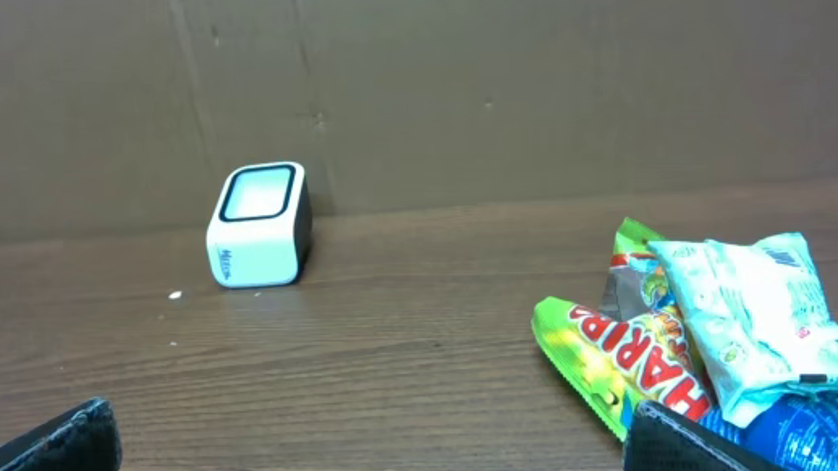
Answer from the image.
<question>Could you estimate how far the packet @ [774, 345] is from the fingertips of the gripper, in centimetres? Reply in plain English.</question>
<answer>The distance separating the packet @ [774, 345] from the fingertips is 24.1 centimetres.</answer>
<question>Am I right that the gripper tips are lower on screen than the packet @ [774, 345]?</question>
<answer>Yes.</answer>
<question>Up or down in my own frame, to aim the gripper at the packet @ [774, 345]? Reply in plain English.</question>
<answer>In the end effector's frame, the vertical direction toward the packet @ [774, 345] is down.</answer>
